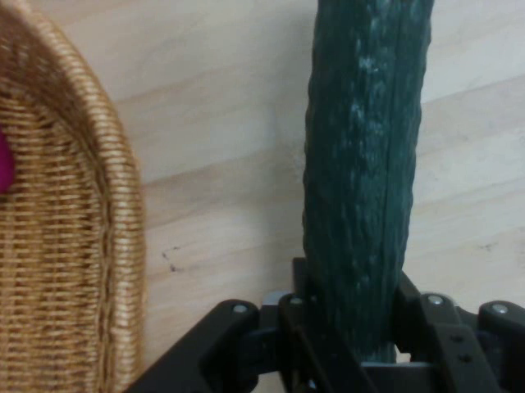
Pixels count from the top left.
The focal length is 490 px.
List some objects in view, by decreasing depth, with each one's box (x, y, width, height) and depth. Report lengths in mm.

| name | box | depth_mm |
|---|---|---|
| brown wicker basket | [0, 0, 144, 393] | 266 |
| magenta object | [0, 127, 15, 65] | 248 |

